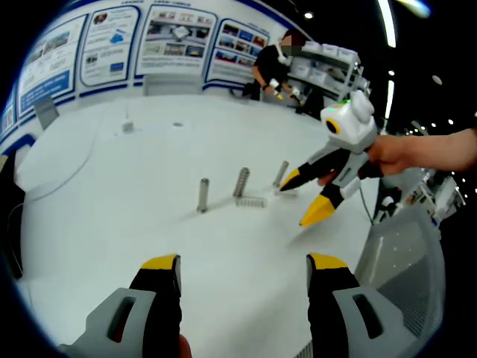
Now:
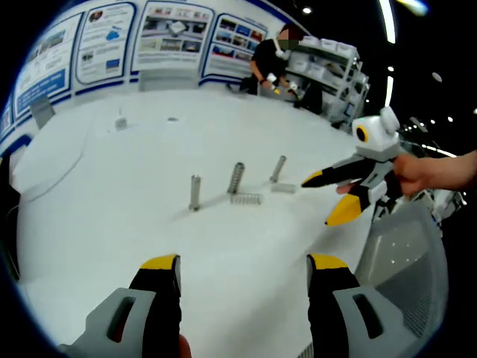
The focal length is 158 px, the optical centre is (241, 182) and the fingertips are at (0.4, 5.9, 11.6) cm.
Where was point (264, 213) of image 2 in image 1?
[268, 216]
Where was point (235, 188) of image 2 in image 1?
[240, 191]
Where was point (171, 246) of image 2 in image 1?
[175, 247]
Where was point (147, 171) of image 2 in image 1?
[155, 174]
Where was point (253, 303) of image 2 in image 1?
[256, 305]
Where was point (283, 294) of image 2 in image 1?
[285, 296]
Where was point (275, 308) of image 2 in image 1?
[277, 310]
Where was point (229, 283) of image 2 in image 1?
[234, 283]
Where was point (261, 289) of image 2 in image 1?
[265, 290]
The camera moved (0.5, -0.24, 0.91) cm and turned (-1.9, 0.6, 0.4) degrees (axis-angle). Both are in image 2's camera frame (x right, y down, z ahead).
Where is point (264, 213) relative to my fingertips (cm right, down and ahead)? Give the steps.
Same point in image 1: (268, 216)
Lens distortion: small
Corrected for the turn = (268, 216) rotated by (1.9, -0.6, -0.4) degrees = (266, 210)
Parallax in y = 210 - 213 = -3 px, too small to triangulate
Depth ≈ 24.6 cm
Right of the camera ≈ 3.8 cm
Down from the camera ≈ 5.0 cm
From the fingertips = (right, down, depth) - fingertips = (3.8, 5.0, 24.6) - (0.4, 5.9, 11.6) = (3.4, -0.9, 13.0) cm
Between the fingers? no
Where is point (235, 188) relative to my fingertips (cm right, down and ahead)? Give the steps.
Same point in image 1: (240, 191)
Lens distortion: small
Corrected for the turn = (240, 191) rotated by (1.9, -0.6, -0.4) degrees = (238, 186)
Parallax in x = 238 - 235 = 3 px, too small to triangulate
Depth ≈ 25.4 cm
Right of the camera = (x - centre x) * depth / focal length = (235 - 241) * 25.4 / 158 = -1.0 cm
Down from the camera = (y - centre y) * depth / focal length = (188 - 182) * 25.4 / 158 = 1.0 cm
From the fingertips = (right, down, depth) - fingertips = (-1.0, 1.0, 25.4) - (0.4, 5.9, 11.6) = (-1.4, -4.9, 13.8) cm
Between the fingers? no
